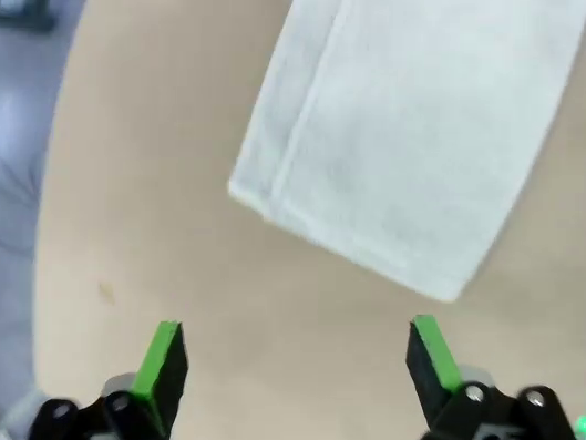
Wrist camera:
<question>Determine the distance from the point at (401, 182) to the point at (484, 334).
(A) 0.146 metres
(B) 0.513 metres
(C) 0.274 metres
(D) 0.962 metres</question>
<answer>(A) 0.146 metres</answer>
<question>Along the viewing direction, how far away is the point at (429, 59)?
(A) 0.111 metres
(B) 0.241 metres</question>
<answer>(B) 0.241 metres</answer>
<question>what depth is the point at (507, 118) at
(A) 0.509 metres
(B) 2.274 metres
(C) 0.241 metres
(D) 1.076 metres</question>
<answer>(C) 0.241 metres</answer>
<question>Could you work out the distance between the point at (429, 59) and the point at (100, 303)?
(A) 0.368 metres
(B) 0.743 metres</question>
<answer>(A) 0.368 metres</answer>
